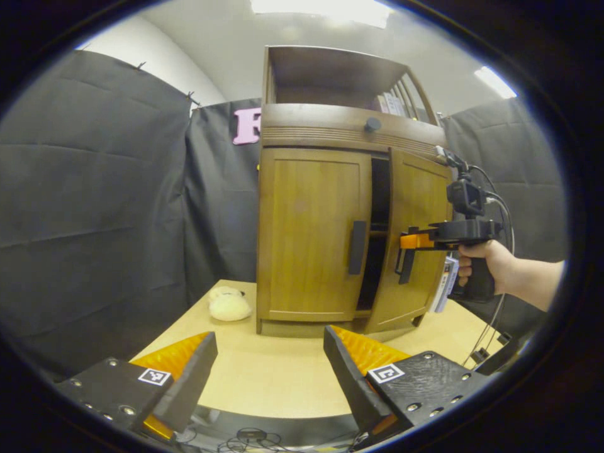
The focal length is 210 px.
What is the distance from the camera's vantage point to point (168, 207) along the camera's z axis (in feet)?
3.259

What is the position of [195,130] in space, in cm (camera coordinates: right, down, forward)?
(-70.9, -78.9, 112.6)

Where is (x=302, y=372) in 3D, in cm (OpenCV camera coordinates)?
(2.5, 41.0, 37.9)

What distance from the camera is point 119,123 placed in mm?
588

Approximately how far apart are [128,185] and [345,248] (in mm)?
1052

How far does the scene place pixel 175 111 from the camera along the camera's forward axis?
0.987 m

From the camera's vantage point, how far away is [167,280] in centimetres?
93.9

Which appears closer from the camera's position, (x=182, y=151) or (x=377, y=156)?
(x=377, y=156)

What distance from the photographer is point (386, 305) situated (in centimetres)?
43.3

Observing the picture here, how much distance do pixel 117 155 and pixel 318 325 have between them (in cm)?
126.1

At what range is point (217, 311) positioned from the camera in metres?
0.561

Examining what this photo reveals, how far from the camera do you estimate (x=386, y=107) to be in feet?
2.108

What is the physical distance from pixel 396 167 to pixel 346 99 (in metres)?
0.663

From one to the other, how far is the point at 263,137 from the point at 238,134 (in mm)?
848

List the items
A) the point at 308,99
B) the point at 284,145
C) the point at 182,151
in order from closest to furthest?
the point at 284,145, the point at 308,99, the point at 182,151

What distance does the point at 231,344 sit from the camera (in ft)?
1.509

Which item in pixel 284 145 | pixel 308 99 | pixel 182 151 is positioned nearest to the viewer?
pixel 284 145

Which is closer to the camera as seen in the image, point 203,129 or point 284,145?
point 284,145

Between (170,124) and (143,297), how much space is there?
4.098ft

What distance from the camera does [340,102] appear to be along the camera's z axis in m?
0.784

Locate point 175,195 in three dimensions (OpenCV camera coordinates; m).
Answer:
(-0.765, -0.227, 1.046)

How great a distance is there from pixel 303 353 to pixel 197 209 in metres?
1.079

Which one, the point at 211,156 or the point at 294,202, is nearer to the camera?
the point at 294,202
